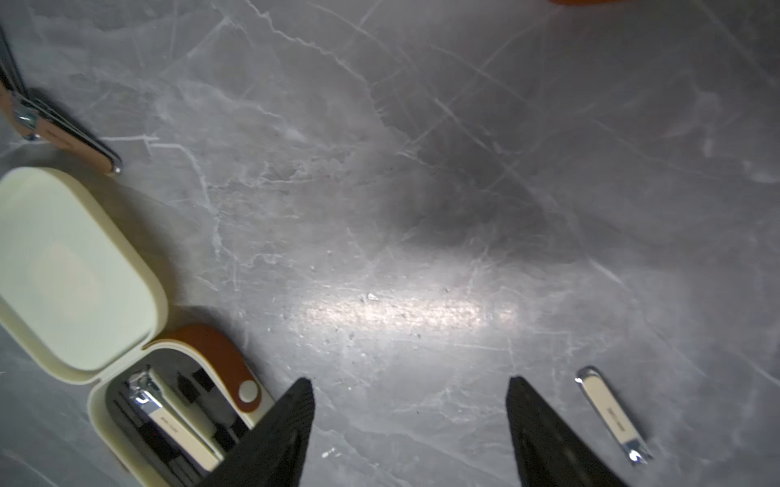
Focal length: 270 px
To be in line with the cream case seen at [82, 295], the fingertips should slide 21.1 cm to the left.
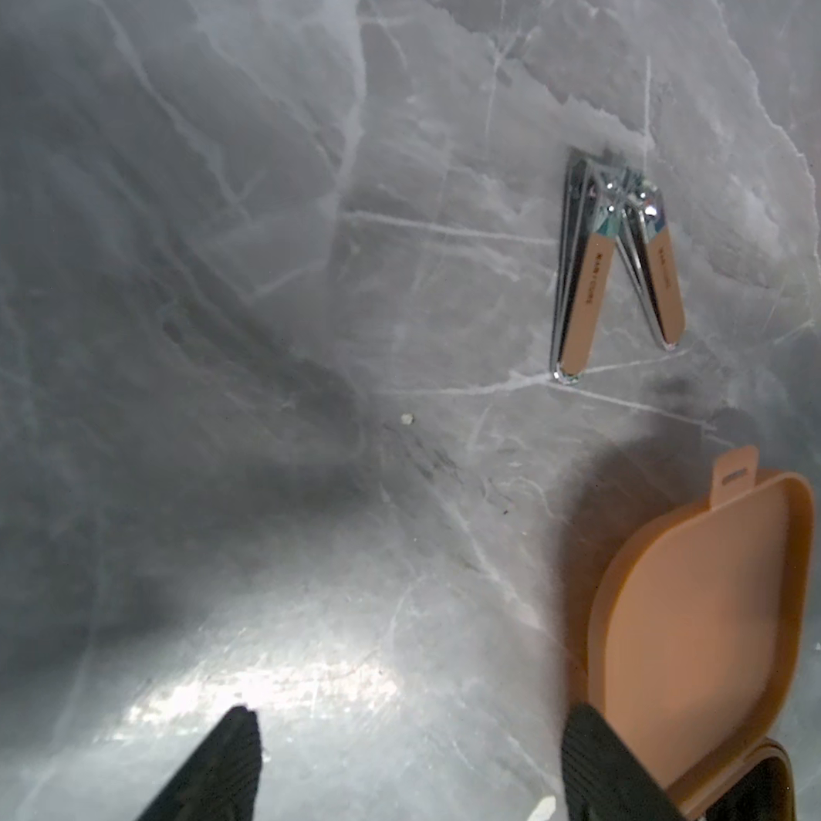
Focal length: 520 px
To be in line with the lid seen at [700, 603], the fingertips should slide 10.1 cm to the right.
